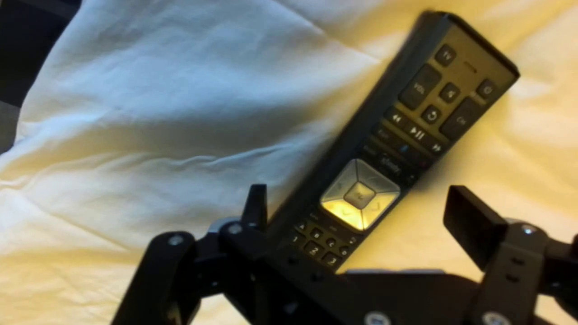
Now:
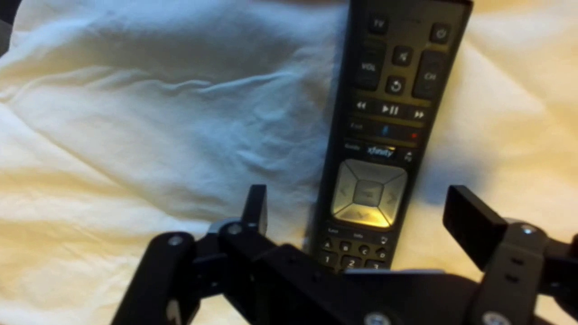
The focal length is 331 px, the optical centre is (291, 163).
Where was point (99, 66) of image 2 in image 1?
[109, 152]
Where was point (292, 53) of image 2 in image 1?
[291, 128]
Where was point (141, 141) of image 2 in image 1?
[153, 213]
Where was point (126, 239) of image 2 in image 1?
hidden
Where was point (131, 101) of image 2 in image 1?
[142, 179]
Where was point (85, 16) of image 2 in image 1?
[93, 109]
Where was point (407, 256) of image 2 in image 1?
hidden
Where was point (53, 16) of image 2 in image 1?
[61, 110]
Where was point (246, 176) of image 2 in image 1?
hidden
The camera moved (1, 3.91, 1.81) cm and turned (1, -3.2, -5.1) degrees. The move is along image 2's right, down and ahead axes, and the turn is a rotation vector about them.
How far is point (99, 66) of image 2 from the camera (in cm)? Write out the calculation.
In image 1: (109, 152)
Lens distortion: small
With the camera's turn undone = (109, 152) rotated by (-1, 3.2, 5.1) degrees = (134, 143)
Parallax in y = 143 − 66 = 77 px
Pixels from centre = 143 − 163 = -20 px
Depth = (focal length × move down − pixels from centre × move ahead) ÷ parallax = (331 × 3.91 − (-20) × 1.81) ÷ 77 = (1294.21 − (-36.2)) ÷ 77 = 1330.41 ÷ 77 = 17.3 cm
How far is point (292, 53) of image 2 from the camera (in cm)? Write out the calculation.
In image 1: (291, 128)
Lens distortion: small
With the camera's turn undone = (291, 128) rotated by (-1, 3.2, 5.1) degrees = (312, 135)
Parallax in y = 135 − 53 = 82 px
Pixels from centre = 135 − 163 = -28 px
Depth = (focal length × move down − pixels from centre × move ahead) ÷ parallax = (331 × 3.91 − (-28) × 1.81) ÷ 82 = (1294.21 − (-50.68)) ÷ 82 = 1344.89 ÷ 82 = 16.4 cm
